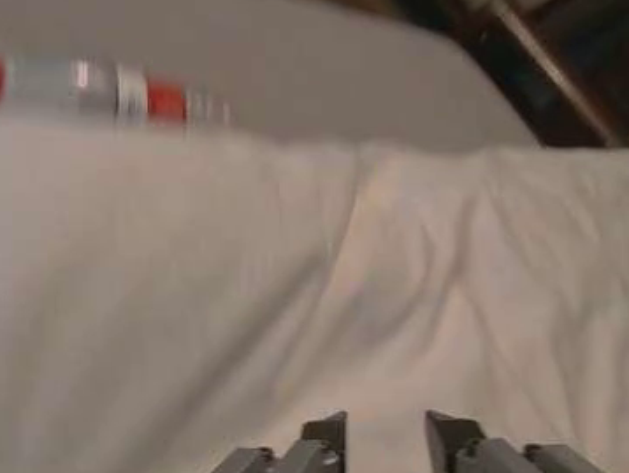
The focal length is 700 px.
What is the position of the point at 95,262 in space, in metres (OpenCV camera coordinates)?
(-0.067, 0.008, 0.215)

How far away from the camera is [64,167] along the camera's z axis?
0.770 feet

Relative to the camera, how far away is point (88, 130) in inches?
10.34

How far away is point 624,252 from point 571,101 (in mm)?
938

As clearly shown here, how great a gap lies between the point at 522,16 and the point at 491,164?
1.118 m

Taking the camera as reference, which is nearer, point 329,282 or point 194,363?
point 194,363

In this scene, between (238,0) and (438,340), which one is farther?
(238,0)

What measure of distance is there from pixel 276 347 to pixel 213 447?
5.5cm

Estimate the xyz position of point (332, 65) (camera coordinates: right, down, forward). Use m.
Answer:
(0.027, -0.238, 0.987)

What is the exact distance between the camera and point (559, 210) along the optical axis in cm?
64.2

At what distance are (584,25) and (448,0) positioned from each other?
575mm

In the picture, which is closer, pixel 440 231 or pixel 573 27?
pixel 440 231

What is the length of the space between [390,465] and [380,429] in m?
0.018

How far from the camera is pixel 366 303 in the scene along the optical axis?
350mm

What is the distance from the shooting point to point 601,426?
41.6 centimetres

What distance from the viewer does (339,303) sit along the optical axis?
1.097ft

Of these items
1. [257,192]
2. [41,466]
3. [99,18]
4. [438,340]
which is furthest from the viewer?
[99,18]

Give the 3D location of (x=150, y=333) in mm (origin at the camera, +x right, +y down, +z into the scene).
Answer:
(-52, 31, 222)

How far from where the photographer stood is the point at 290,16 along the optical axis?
0.997 metres

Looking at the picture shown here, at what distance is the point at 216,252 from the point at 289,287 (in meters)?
0.045

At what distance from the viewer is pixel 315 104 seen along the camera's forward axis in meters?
0.864

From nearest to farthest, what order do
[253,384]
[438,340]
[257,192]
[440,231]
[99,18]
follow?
[253,384], [257,192], [438,340], [440,231], [99,18]

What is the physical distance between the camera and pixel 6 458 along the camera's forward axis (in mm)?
170
